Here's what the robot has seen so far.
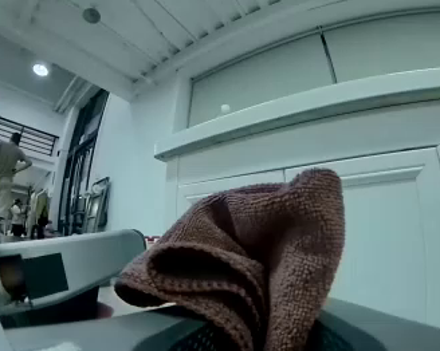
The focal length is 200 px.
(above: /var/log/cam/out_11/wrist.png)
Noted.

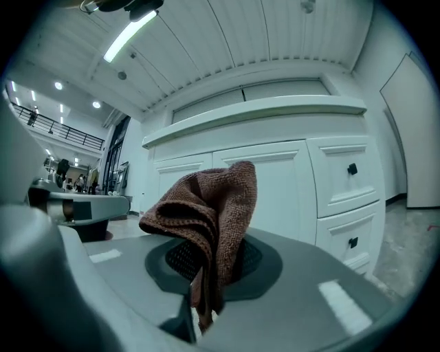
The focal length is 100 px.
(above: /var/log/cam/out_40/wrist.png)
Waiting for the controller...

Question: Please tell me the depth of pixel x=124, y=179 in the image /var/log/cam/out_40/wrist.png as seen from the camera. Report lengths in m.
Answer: About 2.40 meters.

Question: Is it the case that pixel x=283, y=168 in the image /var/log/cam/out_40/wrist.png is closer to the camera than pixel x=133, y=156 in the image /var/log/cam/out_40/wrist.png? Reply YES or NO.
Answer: YES.

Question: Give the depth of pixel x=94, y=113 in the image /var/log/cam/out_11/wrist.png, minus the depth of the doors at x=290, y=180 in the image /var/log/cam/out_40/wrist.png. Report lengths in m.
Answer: 4.69 meters.

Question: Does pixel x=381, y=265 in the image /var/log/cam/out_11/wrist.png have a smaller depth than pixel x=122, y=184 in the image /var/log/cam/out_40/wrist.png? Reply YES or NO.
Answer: YES.

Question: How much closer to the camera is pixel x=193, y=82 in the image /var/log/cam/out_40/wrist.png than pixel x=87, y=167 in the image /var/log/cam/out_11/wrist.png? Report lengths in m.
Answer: 2.29 meters.

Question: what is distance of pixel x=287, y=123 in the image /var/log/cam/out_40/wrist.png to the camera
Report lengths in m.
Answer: About 0.27 meters.

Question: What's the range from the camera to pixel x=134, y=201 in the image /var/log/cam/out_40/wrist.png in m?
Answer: About 2.15 meters.

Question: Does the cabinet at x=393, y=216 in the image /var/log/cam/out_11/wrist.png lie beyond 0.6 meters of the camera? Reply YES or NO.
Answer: NO.

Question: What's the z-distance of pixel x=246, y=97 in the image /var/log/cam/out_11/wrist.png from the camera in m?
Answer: About 2.13 meters.

